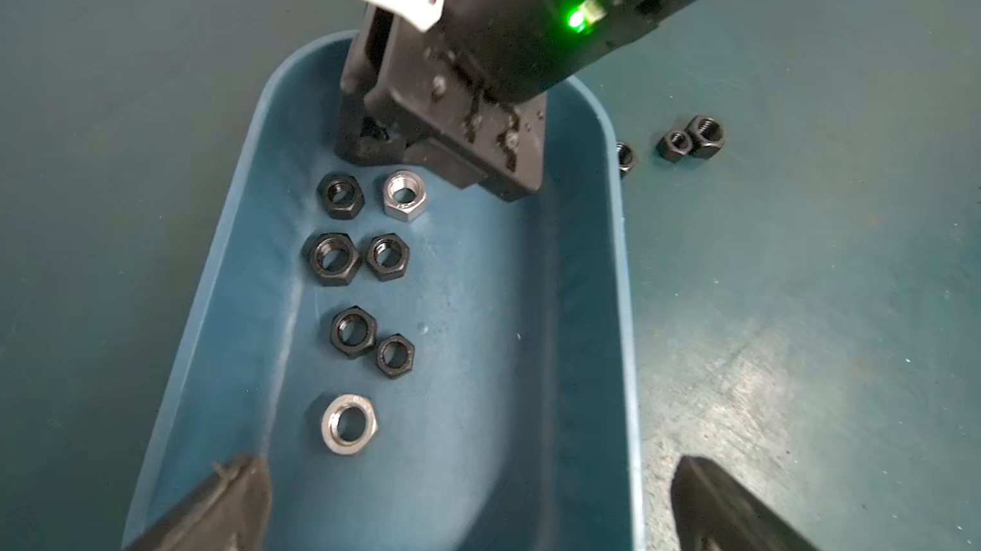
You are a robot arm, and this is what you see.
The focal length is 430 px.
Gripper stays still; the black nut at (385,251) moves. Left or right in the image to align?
right
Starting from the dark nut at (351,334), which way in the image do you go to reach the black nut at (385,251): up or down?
up
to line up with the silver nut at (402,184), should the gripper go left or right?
left
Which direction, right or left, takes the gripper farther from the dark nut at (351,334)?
right
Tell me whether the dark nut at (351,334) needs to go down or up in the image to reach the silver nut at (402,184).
up
